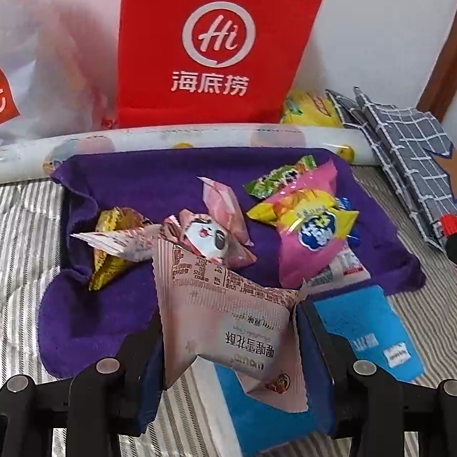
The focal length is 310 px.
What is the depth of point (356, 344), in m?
0.189
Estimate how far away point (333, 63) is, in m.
0.510
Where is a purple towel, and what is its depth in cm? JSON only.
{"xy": [109, 314], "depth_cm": 22.2}
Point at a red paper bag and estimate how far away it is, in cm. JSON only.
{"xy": [215, 36], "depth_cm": 30.7}
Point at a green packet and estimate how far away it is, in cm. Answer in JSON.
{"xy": [281, 175], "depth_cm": 32.1}
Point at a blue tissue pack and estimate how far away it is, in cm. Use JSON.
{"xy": [377, 339], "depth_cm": 19.5}
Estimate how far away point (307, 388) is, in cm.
8.4
